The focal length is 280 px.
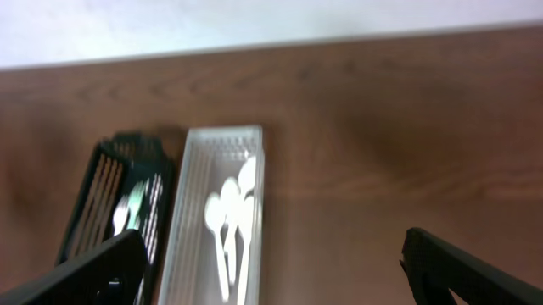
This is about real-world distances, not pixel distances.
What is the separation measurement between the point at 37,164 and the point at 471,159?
2.773ft

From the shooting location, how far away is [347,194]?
0.455m

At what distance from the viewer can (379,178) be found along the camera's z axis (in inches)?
17.97

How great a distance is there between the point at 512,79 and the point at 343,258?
1.449ft

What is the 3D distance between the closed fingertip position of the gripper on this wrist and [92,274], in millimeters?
52

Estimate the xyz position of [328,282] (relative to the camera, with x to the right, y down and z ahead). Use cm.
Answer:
(8.9, 19.5, 40.6)

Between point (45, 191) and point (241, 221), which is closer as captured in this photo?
point (241, 221)

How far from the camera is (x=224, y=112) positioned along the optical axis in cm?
56.4

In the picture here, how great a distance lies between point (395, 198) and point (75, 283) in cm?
45.2

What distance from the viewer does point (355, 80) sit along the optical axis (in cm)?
54.2

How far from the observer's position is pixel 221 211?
0.472 metres

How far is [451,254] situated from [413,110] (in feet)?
1.593

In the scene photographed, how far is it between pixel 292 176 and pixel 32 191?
53.9cm

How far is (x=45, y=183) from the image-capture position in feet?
1.863

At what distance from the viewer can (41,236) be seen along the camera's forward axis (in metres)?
0.519

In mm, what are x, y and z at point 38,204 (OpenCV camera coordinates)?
(-465, 108, 550)

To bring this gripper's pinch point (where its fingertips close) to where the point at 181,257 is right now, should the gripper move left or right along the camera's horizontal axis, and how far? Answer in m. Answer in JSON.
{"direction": "left", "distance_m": 0.128}

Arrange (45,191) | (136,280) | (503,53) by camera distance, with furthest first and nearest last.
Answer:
(45,191), (503,53), (136,280)

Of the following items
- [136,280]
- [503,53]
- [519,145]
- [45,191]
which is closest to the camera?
[136,280]

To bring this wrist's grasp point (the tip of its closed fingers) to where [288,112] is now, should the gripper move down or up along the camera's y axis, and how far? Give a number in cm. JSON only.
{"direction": "up", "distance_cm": 11.1}

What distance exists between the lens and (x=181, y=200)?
0.410 m

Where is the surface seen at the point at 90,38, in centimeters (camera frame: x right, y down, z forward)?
(-41.4, -26.2, 63.2)

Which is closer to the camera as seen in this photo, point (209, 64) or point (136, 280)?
point (136, 280)

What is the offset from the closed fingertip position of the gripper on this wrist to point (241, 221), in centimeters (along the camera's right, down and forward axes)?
(-4.6, 8.3, 36.6)

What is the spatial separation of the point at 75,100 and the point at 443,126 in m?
0.789

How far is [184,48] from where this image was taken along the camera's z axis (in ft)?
2.105

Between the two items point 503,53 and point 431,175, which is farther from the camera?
point 503,53
